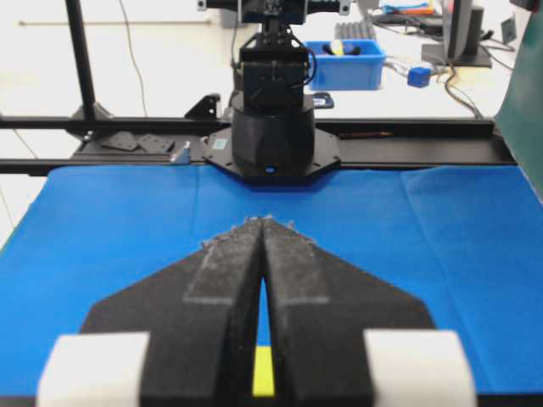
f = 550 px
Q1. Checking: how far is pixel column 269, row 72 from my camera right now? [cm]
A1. About 72.0 centimeters from the camera.

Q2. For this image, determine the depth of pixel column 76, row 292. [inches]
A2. Its depth is about 3.6 inches.

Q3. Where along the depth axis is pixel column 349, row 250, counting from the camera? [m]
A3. Maybe 0.121 meters.

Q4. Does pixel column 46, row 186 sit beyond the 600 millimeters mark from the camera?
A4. Yes

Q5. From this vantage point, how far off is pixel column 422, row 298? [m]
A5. Looks like 0.091 meters.

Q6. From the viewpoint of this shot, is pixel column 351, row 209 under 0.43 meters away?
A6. No

